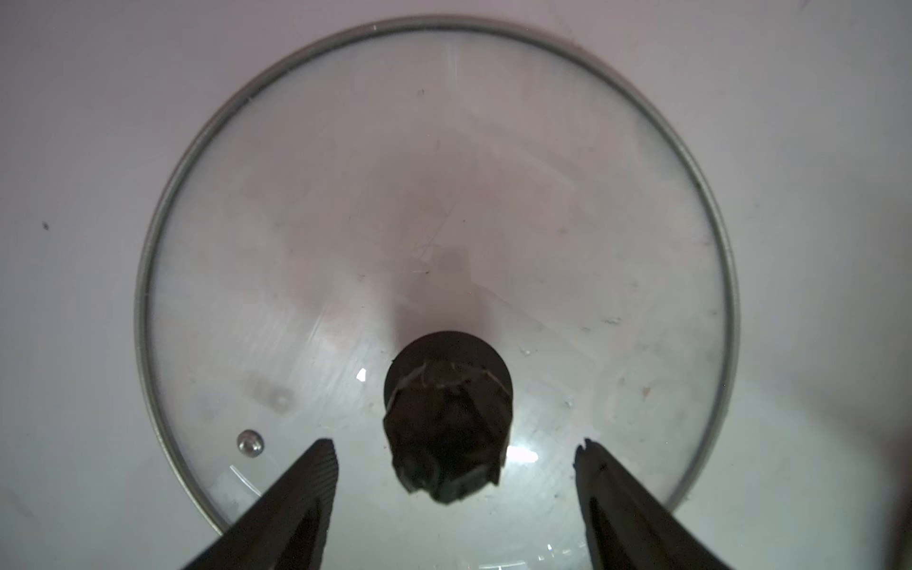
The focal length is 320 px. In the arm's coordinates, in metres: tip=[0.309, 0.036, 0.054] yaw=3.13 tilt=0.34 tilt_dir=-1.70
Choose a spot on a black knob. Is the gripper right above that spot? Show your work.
Black knob: at (447, 414)
Where the gripper would land: (458, 461)
Error right in the image ≈ -0.003 m
Error up in the image ≈ 0.018 m
Image right, in the arm's axes = (cos(yaw), sin(yaw)) = (cos(3.13), sin(3.13)) = (-1.000, 0.012)
Image up, in the arm's axes = (-sin(yaw), cos(yaw)) = (-0.012, -1.000)
Move = error right * image right + error up * image up = -0.003 * (-1.000, 0.012) + 0.018 * (-0.012, -1.000) = (0.003, -0.018) m
Target = tip + move = (0.309, 0.036) + (0.003, -0.018) = (0.312, 0.018) m
Length of the move = sqrt(0.003^2 + (-0.018)^2) = 0.018 m
Lined up (within 0.02 m)? 0.018 < 0.02, so yes
